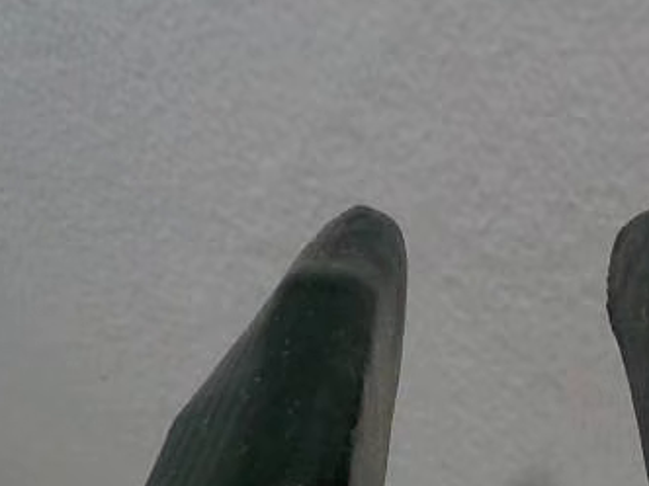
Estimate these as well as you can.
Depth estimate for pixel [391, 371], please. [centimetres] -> 8.4 cm
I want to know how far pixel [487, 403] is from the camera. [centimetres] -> 19.2 cm
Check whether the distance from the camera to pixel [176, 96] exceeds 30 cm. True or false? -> False
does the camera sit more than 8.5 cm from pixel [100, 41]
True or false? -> True
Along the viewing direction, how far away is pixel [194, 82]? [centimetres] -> 18.5 cm
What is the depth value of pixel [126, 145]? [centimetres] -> 21.1 cm
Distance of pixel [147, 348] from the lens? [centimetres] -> 25.8 cm
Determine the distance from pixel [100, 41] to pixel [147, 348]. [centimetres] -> 10.2 cm
